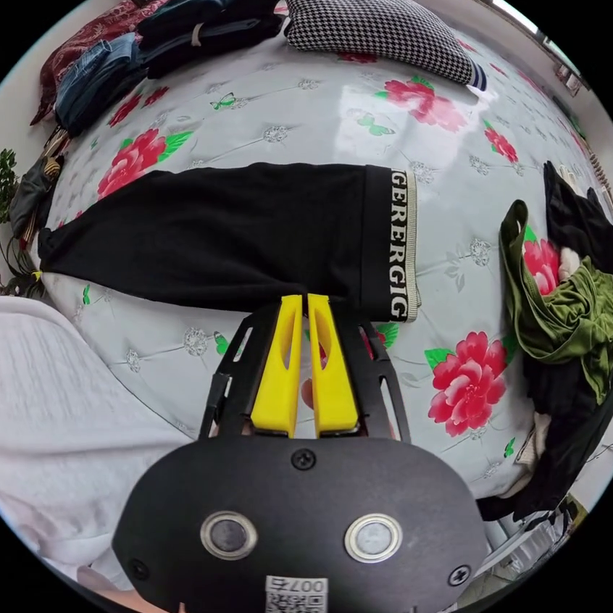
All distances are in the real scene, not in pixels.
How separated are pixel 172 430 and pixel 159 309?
0.17 meters

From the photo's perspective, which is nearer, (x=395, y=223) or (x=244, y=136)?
(x=395, y=223)

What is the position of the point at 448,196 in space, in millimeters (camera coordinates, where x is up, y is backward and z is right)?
(134, -196, 179)

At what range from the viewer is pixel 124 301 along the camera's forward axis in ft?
0.73

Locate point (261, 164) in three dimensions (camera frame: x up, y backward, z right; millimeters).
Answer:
(171, -204, -52)

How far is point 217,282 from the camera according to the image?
0.20 meters

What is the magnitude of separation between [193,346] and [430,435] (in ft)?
1.01

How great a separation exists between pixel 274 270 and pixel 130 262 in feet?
0.70

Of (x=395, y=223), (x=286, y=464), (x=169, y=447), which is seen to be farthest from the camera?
(x=169, y=447)

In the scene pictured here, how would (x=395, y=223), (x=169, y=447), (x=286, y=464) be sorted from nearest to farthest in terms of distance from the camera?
(x=286, y=464) → (x=395, y=223) → (x=169, y=447)

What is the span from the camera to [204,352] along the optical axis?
214 mm

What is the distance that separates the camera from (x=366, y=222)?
18.2cm

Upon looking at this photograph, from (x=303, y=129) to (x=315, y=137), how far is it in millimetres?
23

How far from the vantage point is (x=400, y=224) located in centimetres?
17.4

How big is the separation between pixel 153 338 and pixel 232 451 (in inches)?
9.84

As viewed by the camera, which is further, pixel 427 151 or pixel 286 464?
pixel 427 151

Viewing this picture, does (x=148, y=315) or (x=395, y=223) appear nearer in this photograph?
(x=395, y=223)

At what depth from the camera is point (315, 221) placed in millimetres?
199

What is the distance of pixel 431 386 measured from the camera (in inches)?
7.76

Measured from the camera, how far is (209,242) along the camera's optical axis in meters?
0.21

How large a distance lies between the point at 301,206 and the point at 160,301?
204 millimetres

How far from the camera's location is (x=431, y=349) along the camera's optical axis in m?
0.20

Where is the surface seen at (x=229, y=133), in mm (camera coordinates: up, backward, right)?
(249, -215, -108)
